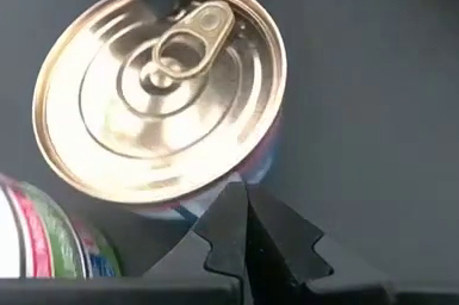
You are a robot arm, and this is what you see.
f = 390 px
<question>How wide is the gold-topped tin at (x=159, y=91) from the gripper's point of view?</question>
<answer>8.4 centimetres</answer>
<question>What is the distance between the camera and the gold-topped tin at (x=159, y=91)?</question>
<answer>12.8 centimetres</answer>
